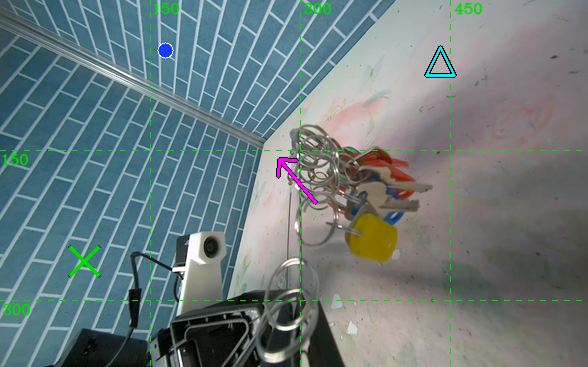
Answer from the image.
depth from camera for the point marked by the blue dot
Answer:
The camera depth at the point marked by the blue dot is 56.3cm.
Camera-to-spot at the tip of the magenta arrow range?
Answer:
From where the picture was taken, the spot at the tip of the magenta arrow is about 60.6cm away.
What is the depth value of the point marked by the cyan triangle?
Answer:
From where the picture was taken, the point marked by the cyan triangle is about 24.3cm away.
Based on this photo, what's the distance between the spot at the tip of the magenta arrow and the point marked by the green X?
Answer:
The straight-line distance between the spot at the tip of the magenta arrow and the point marked by the green X is 55.3cm.
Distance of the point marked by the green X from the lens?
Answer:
The z-distance from the camera to the point marked by the green X is 52.2cm.
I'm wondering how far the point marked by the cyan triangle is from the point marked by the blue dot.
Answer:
Measured point to point, the point marked by the blue dot and the point marked by the cyan triangle are 65.5cm apart.
